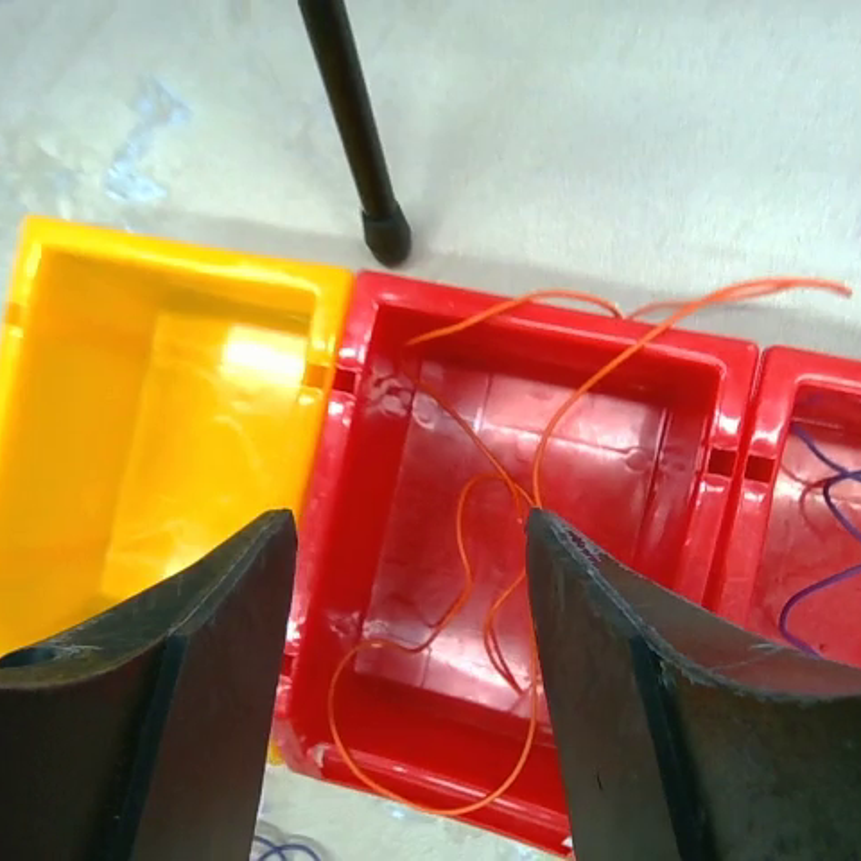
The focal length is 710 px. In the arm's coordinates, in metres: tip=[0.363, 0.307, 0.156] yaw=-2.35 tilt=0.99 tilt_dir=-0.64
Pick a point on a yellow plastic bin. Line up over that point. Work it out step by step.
Yellow plastic bin: at (158, 390)
Where the gripper would land: (481, 520)
Gap right in the image ~ -0.142 m
Gap up in the image ~ 0.057 m
Image right, in the arm's axes = (cos(yaw), sin(yaw)) = (cos(-2.35), sin(-2.35)) = (-0.703, -0.711)
Image up, in the arm's axes = (-sin(yaw), cos(yaw)) = (0.711, -0.703)
Move = gap right * image right + gap up * image up = -0.142 * (-0.703, -0.711) + 0.057 * (0.711, -0.703) = (0.140, 0.061) m
New position = tip + move = (0.363, 0.307) + (0.140, 0.061) = (0.503, 0.368) m
Distance to move = sqrt(0.140**2 + 0.061**2) = 0.153 m
Already lined up (within 0.02 m)? 0.153 >= 0.02, so no
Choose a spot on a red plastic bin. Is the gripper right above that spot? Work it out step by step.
Red plastic bin: at (641, 461)
Where the gripper would land: (481, 520)
Gap right in the image ~ 0.061 m
Gap up in the image ~ 0.022 m
Image right, in the arm's axes = (cos(yaw), sin(yaw)) = (cos(-2.35), sin(-2.35)) = (-0.703, -0.711)
Image up, in the arm's axes = (-sin(yaw), cos(yaw)) = (0.711, -0.703)
Move = gap right * image right + gap up * image up = 0.061 * (-0.703, -0.711) + 0.022 * (0.711, -0.703) = (-0.027, -0.059) m
New position = tip + move = (0.363, 0.307) + (-0.027, -0.059) = (0.336, 0.248) m
Distance to move = sqrt((-0.027)**2 + (-0.059)**2) = 0.065 m
Lined up (within 0.02 m)? 0.065 >= 0.02, so no
